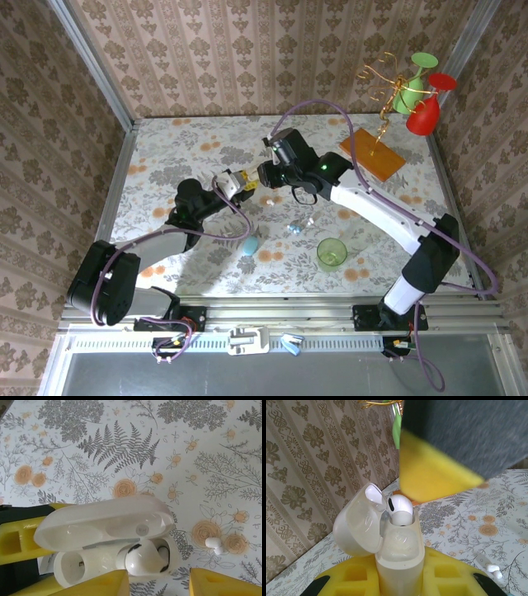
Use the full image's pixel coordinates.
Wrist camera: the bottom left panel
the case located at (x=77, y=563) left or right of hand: Left.
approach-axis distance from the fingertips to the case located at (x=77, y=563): 2.0 cm.
